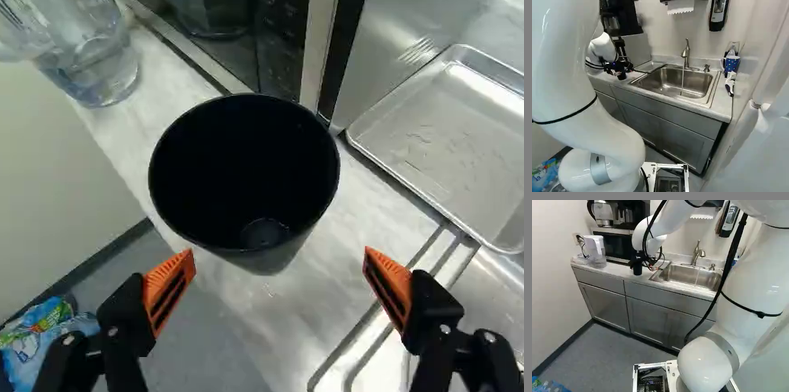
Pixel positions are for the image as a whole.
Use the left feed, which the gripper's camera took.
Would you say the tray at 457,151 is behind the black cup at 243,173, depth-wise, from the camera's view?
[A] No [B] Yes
B
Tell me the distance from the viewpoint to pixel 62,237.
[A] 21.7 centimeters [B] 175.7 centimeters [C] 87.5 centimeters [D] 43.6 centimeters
C
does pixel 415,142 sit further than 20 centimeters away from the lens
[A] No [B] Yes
B
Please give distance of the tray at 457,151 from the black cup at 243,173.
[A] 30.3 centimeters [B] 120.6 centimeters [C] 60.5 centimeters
A
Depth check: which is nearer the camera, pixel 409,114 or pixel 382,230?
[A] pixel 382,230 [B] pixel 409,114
A
